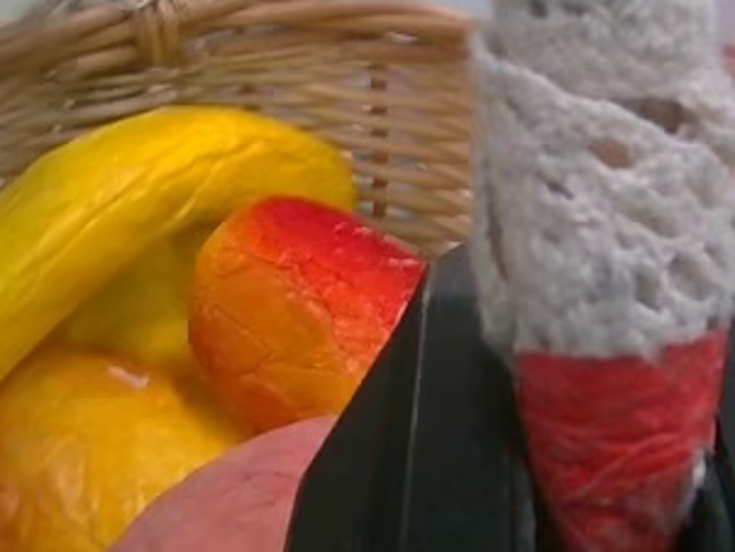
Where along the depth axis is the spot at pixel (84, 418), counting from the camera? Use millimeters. 200 mm
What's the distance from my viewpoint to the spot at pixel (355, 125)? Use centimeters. 26.7 cm
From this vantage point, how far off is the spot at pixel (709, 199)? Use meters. 0.056 m
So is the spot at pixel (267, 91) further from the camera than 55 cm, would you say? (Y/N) N
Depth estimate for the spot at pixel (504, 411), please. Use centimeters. 6.5 cm
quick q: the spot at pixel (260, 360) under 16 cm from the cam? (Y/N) N
